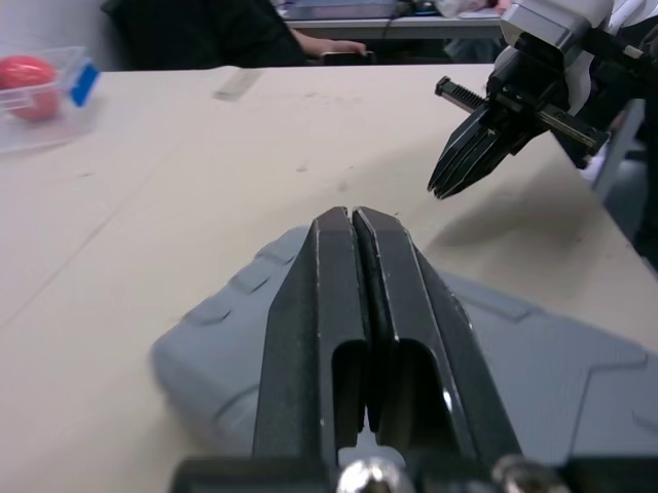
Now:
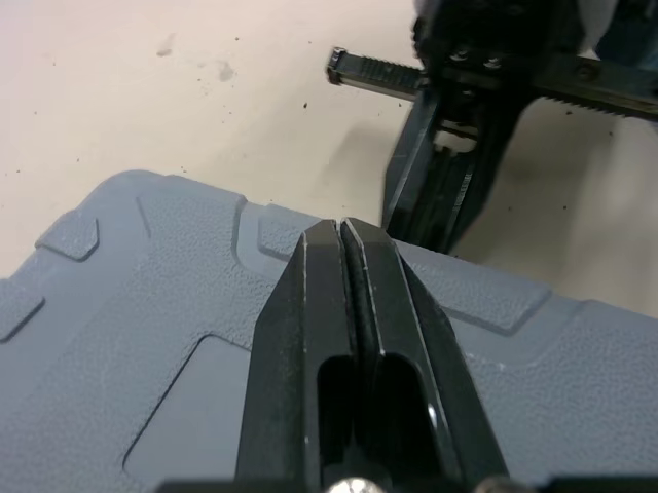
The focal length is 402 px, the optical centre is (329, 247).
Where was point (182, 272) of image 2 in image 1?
hidden
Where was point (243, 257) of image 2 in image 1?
hidden
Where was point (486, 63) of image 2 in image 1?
moved
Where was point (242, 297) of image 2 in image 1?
hidden
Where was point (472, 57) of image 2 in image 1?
moved
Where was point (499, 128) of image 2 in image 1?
moved
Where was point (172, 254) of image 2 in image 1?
hidden
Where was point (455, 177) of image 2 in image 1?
moved
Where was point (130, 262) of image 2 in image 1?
hidden
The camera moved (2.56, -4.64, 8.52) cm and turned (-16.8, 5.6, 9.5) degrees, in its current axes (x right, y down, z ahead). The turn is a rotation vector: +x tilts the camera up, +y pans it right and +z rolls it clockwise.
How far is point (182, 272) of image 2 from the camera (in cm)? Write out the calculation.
In image 1: hidden, so can't triangulate
Estimated depth ≈ 10.3 cm
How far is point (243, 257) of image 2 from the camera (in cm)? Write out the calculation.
In image 1: hidden, so can't triangulate
Estimated depth ≈ 10.6 cm
